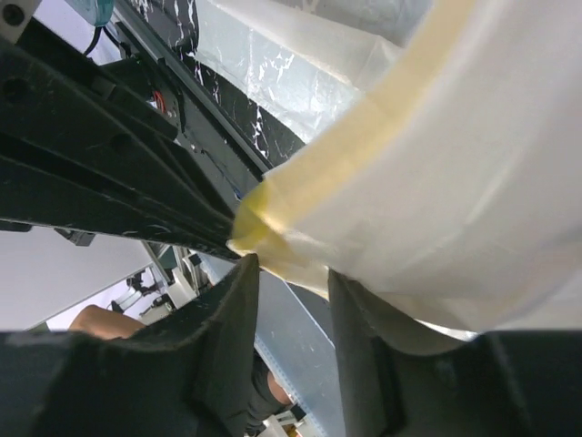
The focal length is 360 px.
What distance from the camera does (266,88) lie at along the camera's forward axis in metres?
0.31

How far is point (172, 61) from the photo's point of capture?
45.4cm

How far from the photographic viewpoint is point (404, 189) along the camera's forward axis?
130 mm

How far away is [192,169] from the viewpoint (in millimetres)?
183

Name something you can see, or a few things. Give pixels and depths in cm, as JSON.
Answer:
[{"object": "trash bags", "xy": [436, 182], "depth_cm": 12.9}]

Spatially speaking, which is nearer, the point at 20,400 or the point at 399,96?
the point at 20,400

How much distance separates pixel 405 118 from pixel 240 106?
0.27 metres

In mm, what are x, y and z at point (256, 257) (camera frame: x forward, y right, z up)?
(145, -15, -14)

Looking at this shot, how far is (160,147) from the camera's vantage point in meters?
0.16

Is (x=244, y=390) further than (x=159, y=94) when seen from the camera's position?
No

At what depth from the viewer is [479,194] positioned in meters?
0.13

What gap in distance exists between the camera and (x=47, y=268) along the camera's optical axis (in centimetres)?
196.7

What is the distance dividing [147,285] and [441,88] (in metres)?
3.49

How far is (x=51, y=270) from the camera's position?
6.492ft

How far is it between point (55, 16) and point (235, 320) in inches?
33.24

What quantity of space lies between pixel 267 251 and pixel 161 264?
2473 millimetres

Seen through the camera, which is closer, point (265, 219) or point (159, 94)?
point (265, 219)

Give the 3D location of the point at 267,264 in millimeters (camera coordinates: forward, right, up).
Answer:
(155, -12, -18)
